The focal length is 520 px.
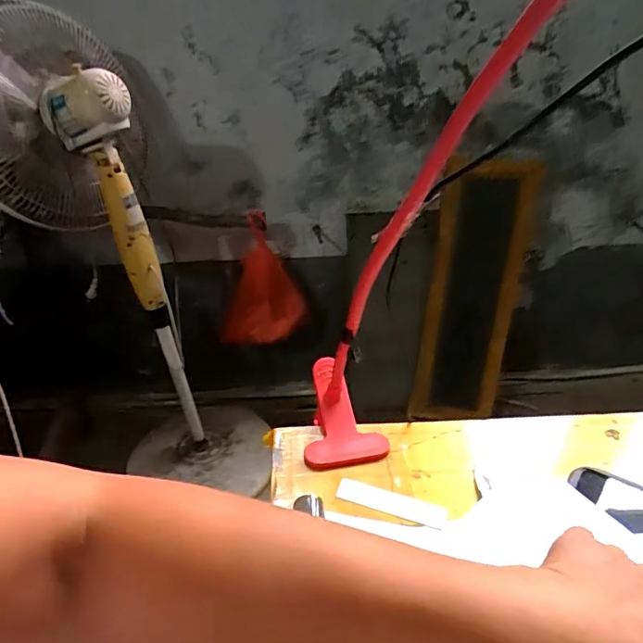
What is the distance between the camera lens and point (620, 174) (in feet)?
4.328

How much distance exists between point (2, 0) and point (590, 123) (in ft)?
4.177

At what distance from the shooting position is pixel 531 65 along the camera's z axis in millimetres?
1138

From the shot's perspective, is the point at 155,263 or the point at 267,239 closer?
the point at 155,263

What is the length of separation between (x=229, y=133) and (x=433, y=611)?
1218 millimetres

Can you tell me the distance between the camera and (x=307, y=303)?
58.26 inches

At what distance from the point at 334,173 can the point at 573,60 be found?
23.84 inches

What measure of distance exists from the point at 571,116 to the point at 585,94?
55mm

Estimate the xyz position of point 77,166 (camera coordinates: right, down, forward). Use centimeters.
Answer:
(-47.4, -30.2, 100.4)

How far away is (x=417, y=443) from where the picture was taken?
0.462 meters

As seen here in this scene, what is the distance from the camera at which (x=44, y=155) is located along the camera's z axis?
1006 mm

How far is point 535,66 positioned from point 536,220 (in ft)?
1.278

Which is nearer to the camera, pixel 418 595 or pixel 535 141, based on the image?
pixel 418 595

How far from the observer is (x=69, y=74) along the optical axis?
3.152ft

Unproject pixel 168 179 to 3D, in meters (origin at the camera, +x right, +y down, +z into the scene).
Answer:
(-0.368, -0.341, 1.239)

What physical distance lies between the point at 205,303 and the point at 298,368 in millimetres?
338

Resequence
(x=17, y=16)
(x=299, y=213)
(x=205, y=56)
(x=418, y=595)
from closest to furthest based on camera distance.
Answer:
(x=418, y=595), (x=17, y=16), (x=205, y=56), (x=299, y=213)

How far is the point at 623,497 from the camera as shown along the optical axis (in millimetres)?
398

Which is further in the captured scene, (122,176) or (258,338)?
(258,338)

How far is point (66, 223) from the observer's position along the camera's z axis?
101.3cm

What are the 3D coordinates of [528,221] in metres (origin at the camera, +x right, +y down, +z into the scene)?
(0.551, -0.265, 1.375)

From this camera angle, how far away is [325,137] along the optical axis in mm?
1246

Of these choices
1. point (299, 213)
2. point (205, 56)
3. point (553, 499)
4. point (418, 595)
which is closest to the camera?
point (418, 595)
